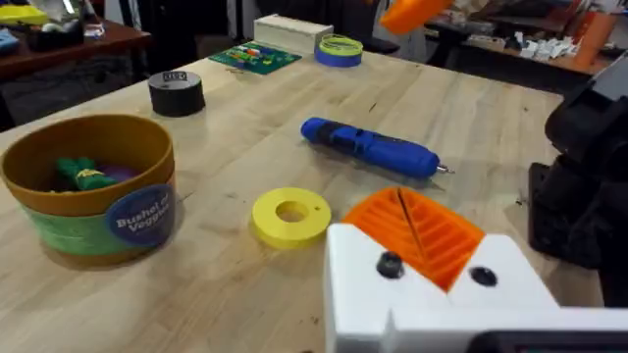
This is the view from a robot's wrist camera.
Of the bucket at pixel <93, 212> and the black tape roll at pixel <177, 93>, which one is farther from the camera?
black tape roll
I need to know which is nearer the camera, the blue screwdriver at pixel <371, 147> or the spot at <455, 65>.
blue screwdriver at pixel <371, 147>
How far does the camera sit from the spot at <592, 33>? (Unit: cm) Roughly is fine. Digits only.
158
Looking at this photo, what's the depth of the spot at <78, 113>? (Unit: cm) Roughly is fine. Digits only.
57
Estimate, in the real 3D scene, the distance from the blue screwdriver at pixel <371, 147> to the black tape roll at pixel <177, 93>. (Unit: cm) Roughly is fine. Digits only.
32
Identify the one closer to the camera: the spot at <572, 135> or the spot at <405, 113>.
spot at <572, 135>
